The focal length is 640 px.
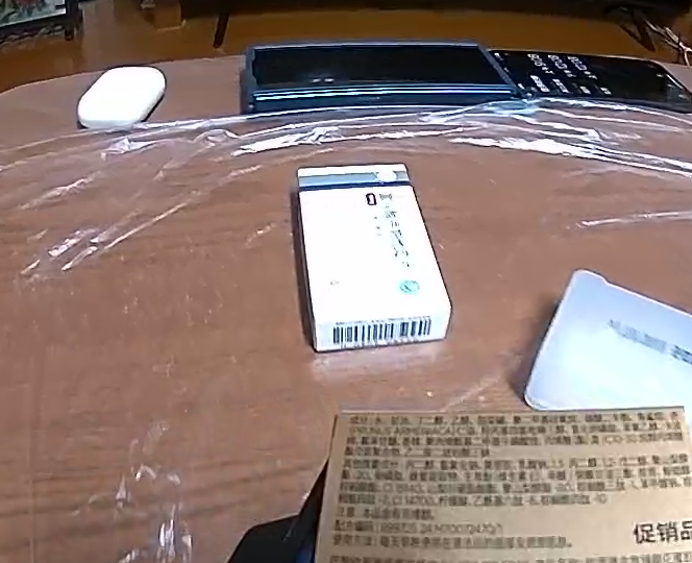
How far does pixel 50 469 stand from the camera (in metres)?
0.20

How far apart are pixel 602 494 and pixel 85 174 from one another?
305 mm

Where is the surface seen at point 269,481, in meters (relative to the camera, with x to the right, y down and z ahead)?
(-0.026, 0.062, 0.197)

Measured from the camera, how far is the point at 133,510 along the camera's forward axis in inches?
7.41

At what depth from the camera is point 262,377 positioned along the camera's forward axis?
22.7cm

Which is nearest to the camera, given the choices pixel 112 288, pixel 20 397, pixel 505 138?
pixel 20 397

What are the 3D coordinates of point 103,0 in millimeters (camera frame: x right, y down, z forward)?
(-625, -669, 1381)

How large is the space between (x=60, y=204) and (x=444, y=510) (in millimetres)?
275

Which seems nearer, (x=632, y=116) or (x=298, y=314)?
(x=298, y=314)

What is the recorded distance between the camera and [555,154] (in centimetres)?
33.5

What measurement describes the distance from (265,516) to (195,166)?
0.19 metres

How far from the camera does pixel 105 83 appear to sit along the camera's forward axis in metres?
0.35

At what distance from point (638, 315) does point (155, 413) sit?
0.18m

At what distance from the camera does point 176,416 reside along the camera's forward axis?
0.21 m

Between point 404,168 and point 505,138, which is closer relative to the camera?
point 404,168

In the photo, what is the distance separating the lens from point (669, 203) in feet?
1.01

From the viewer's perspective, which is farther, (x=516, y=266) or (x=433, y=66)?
(x=433, y=66)

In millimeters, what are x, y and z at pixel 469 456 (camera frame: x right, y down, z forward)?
(18, 26, 90)

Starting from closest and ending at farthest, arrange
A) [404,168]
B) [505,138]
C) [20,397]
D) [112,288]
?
1. [20,397]
2. [112,288]
3. [404,168]
4. [505,138]

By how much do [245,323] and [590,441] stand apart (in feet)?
0.57

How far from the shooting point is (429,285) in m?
0.24

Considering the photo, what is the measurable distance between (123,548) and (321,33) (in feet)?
3.78

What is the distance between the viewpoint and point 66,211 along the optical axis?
0.967 feet
